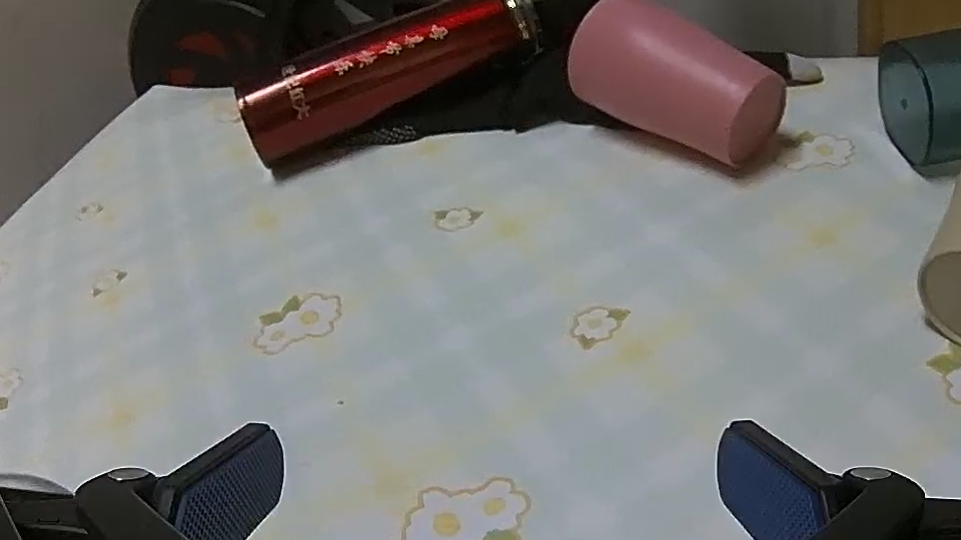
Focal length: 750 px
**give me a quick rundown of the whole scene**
A table with a pale checked, floral covering is seen from between two dark gripper fingers. A shiny red cylinder and a pink cup lie along the far edge near some black items, with a teal cup and a beige cup-like object partly in view on the right. The middle of the table is clear.

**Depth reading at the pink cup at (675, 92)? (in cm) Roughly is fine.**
about 36 cm

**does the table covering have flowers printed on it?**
Yes, it does.

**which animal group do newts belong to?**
Amphibians.

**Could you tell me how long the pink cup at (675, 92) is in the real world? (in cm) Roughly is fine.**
about 12 cm

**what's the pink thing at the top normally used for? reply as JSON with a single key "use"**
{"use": "holding drinks"}

